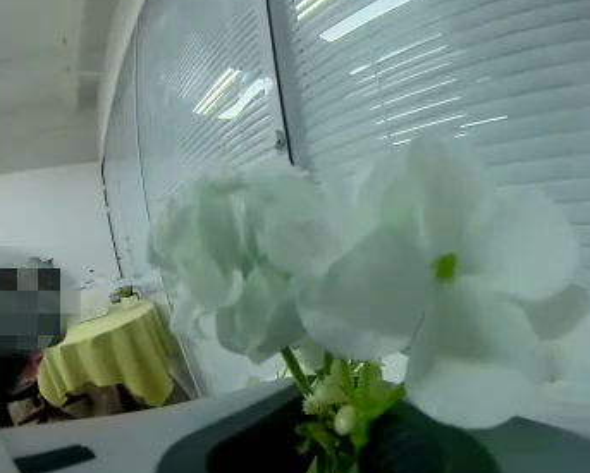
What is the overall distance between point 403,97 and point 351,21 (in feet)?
0.480

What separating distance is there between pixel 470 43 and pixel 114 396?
2.438 m

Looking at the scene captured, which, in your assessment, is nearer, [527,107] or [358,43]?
[527,107]

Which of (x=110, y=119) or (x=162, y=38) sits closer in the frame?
(x=162, y=38)

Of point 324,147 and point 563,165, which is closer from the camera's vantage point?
point 563,165

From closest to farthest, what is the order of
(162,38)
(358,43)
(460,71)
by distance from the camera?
(460,71)
(358,43)
(162,38)

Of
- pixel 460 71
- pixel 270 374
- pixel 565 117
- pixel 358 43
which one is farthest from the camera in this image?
pixel 270 374

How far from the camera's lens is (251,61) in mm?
456

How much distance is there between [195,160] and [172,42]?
0.495 m

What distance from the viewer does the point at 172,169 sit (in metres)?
0.860

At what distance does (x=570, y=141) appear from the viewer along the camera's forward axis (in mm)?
150

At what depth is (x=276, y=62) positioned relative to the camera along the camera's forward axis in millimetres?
409

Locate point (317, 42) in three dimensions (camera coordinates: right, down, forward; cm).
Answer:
(2.5, -29.7, 35.0)

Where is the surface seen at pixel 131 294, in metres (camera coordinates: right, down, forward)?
(-1.087, 0.366, 1.595)

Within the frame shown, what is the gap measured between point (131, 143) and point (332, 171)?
4.821 ft

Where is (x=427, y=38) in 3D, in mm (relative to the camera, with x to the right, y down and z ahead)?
(140, -229, 233)

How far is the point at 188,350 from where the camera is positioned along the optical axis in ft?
4.155

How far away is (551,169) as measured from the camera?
0.167 meters

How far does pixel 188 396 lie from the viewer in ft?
5.441

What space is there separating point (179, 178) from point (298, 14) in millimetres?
605

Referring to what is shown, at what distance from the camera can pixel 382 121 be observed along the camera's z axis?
297 millimetres

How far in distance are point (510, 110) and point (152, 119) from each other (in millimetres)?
1202

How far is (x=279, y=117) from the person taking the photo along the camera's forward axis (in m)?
0.415
